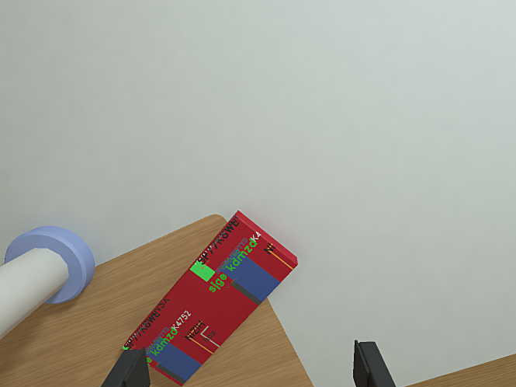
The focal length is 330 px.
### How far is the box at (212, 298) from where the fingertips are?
25.9 cm

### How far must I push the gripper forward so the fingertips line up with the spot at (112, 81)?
25.0 cm

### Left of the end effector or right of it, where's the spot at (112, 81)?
Left

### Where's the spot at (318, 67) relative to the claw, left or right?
Right

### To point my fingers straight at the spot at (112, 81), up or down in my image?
Up

